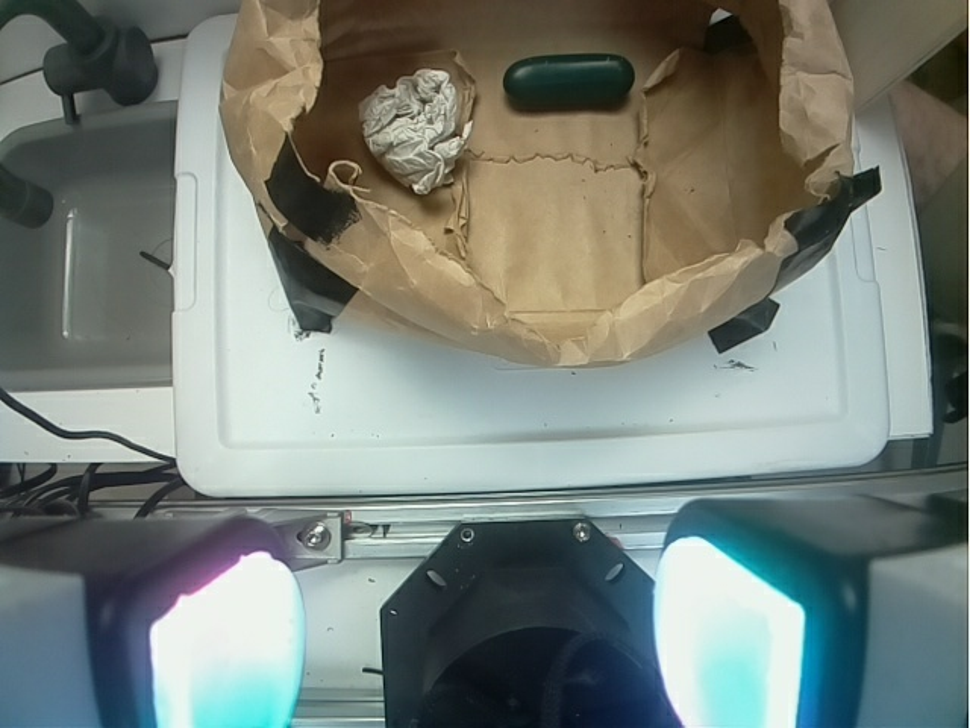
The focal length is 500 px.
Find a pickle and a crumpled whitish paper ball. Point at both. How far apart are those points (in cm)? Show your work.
Pickle: at (567, 81), depth ≈ 27.7 cm
Crumpled whitish paper ball: at (414, 126), depth ≈ 25.6 cm
Difference in the image plane ≈ 9.3 cm
Depth difference = 27.7 - 25.6 = 2.1 cm
Total distance = sqrt(difference in the image plane^2 + depth difference^2) = sqrt(9.3^2 + 2.1^2) = 9.5 cm
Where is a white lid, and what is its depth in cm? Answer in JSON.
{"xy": [529, 408], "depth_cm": 28.2}
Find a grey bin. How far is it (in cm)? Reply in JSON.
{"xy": [75, 258], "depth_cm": 37.3}
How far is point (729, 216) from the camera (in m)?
0.284
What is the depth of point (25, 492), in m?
0.301
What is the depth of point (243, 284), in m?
0.292
